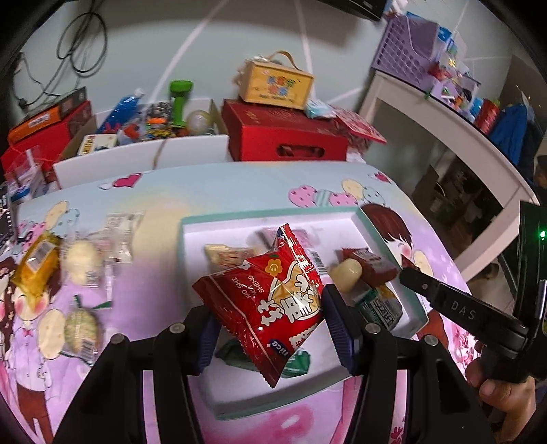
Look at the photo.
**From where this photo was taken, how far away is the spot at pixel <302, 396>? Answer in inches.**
around 5.9in

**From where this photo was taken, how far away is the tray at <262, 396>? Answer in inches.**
around 6.4in

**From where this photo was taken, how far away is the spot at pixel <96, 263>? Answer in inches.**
around 6.7in

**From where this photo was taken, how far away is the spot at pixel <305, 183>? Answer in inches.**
around 15.8in

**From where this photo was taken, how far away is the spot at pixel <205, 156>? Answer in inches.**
around 15.8in

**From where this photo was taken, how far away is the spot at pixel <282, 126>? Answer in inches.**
around 18.6in

